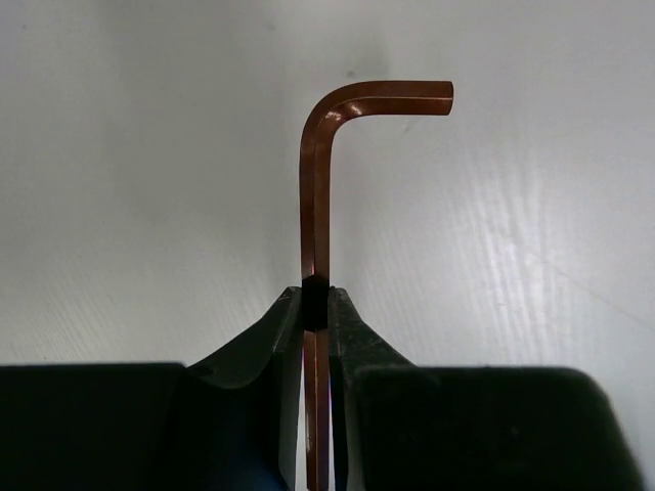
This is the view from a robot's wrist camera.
whether the spot at pixel [52, 360] is farther from the viewer than the dark L-shaped hex key seen at [315, 194]
Answer in JSON.
Answer:
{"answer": true}
Estimate the camera's range to the spot at pixel [188, 184]. In inches, please. Answer in JSON.
Answer:
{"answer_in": 7.4}
Quick check: how far is the spot at pixel [52, 360] from the dark L-shaped hex key seen at [315, 194]? In inches, please. Answer in JSON.
Answer:
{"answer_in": 7.8}
camera to the spot at pixel [343, 137] distance pls
In inches, please. Answer in JSON.
Answer:
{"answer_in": 6.9}
distance camera the spot at pixel [628, 209]
In inches, please. Answer in JSON.
Answer:
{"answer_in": 6.8}
